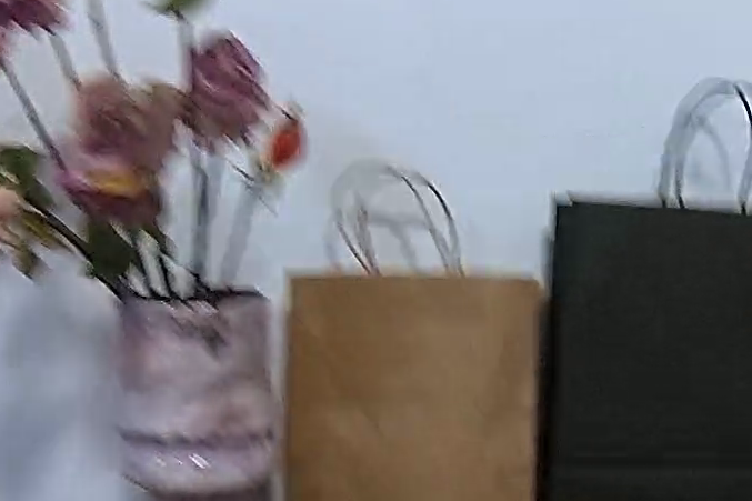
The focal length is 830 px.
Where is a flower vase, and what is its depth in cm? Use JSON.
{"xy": [200, 412], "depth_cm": 60.6}
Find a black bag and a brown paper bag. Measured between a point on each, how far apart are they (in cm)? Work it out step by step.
Black bag: at (705, 342), depth: about 60.0 cm
Brown paper bag: at (409, 392), depth: about 65.9 cm
Difference in the image plane: about 22.7 cm
Depth difference = 65.9 - 60.0 = 5.9 cm
Total distance = sqrt(difference in the image plane^2 + depth difference^2) = sqrt(22.7^2 + 5.9^2) = 23.5 cm
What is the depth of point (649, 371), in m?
0.605
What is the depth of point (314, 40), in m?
0.681
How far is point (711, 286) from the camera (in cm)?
59.6
